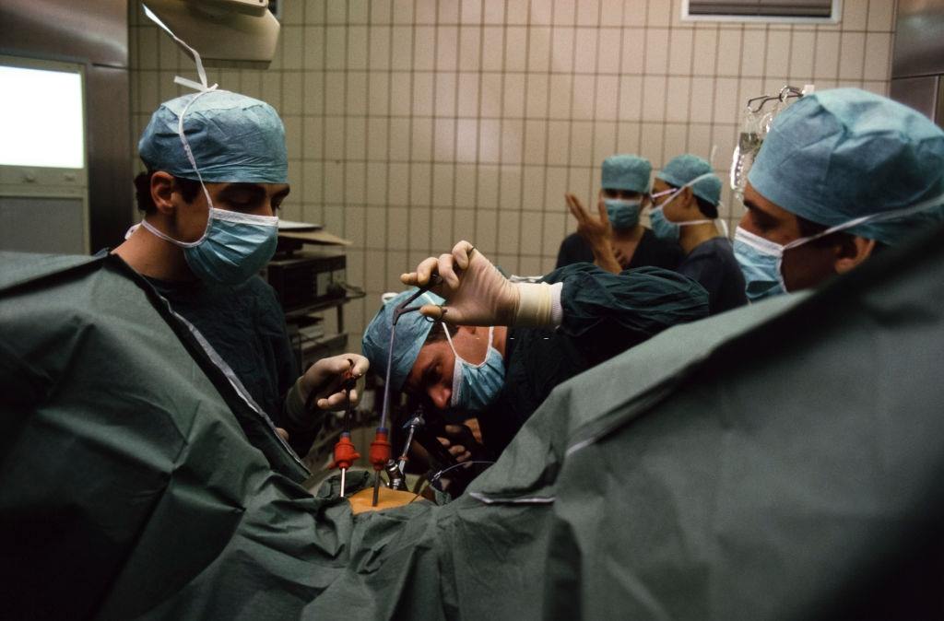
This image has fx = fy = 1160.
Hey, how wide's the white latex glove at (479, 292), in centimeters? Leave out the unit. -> 9
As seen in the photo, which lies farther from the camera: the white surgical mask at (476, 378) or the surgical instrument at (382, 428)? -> white surgical mask
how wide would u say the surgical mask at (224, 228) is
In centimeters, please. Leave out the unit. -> 18
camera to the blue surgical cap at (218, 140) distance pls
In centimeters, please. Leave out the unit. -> 176
